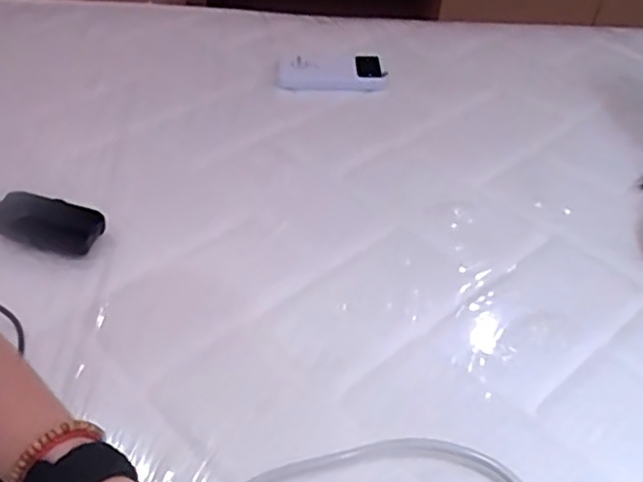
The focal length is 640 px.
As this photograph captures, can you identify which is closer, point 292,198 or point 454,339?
point 454,339

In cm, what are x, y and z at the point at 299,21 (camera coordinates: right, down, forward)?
(-3.9, -37.1, 108.0)

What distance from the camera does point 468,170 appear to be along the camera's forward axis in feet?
2.502

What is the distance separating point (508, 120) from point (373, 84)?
18.5cm

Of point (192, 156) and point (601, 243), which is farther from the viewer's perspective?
point (192, 156)

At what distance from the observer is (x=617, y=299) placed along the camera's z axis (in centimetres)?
61.0

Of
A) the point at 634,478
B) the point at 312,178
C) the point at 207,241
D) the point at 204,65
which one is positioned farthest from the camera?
the point at 204,65

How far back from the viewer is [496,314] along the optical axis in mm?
573

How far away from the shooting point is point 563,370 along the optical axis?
547mm

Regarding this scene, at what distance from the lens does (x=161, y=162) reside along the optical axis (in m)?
0.747

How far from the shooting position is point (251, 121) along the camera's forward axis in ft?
2.642

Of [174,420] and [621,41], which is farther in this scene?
[621,41]

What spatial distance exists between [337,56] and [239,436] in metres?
0.619

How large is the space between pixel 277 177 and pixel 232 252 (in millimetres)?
123

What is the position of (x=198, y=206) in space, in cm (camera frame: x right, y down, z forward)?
(-13.4, -3.8, 68.9)

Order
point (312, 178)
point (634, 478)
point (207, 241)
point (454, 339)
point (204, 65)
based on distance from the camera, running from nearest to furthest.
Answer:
point (634, 478), point (454, 339), point (207, 241), point (312, 178), point (204, 65)

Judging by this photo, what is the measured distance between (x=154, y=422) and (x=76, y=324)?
0.398ft

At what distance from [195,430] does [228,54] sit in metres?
0.644

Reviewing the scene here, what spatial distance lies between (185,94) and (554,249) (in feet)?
1.699

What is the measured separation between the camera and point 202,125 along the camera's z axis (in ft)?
2.630

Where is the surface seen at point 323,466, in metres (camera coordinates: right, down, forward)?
(0.001, 0.167, 0.476)

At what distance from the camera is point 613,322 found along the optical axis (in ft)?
1.929

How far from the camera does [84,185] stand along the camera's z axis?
2.397ft
